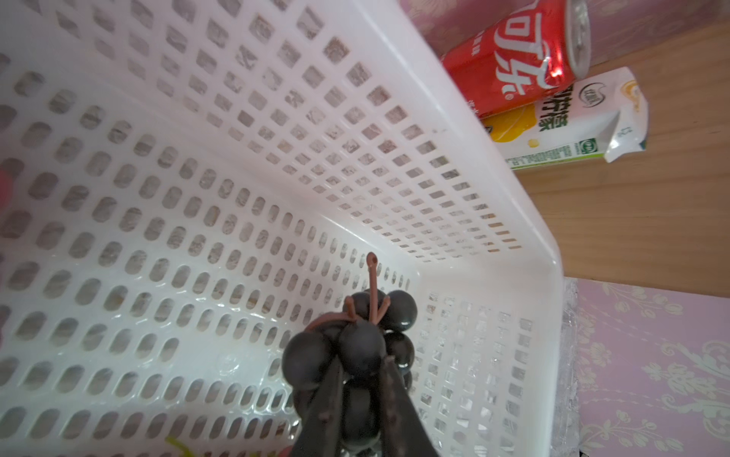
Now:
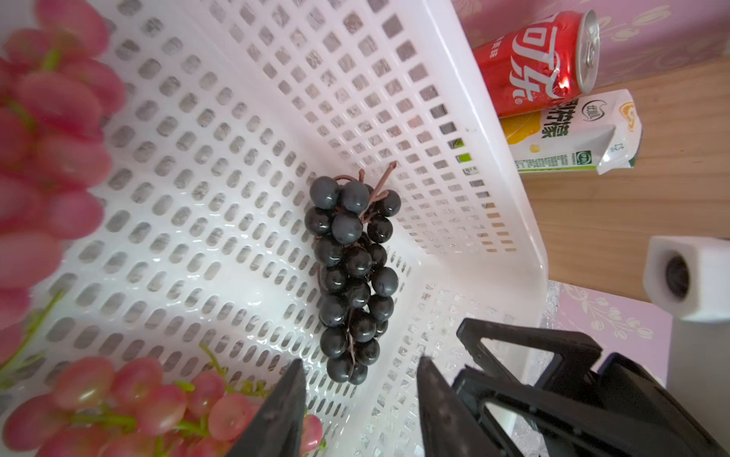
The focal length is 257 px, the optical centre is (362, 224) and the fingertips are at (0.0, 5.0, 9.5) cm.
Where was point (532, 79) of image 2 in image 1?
[521, 72]
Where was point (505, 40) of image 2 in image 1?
[486, 35]
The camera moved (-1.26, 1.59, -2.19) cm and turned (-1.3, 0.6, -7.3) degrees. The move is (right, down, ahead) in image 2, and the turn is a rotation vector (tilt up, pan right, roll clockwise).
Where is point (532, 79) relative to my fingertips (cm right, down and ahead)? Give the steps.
Same point in image 1: (521, 72)
Lens distortion: small
Without the rotation = (521, 72) rotated by (1.3, -0.6, 7.3) degrees = (538, 87)
Parallax in y = 87 - 79 = 8 px, too small to triangulate
Estimated depth ≈ 20.1 cm
Right of the camera ≈ 13.4 cm
Down from the camera ≈ -10.7 cm
From the fingertips = (right, down, depth) - fingertips = (13.4, -10.7, 20.1) - (0.0, 5.0, 9.5) = (13.4, -15.7, 10.6) cm
Between the fingers? no
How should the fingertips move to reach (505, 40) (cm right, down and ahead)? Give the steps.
Same point in image 1: (486, 35)
Lens distortion: small
Without the rotation = (486, 35) rotated by (1.3, -0.6, 7.3) degrees = (508, 44)
Parallax in y = 44 - 40 = 4 px, too small to triangulate
Estimated depth ≈ 21.4 cm
Right of the camera ≈ 12.0 cm
Down from the camera ≈ -14.4 cm
From the fingertips = (right, down, depth) - fingertips = (12.0, -14.4, 21.4) - (0.0, 5.0, 9.5) = (12.0, -19.4, 11.9) cm
Between the fingers? no
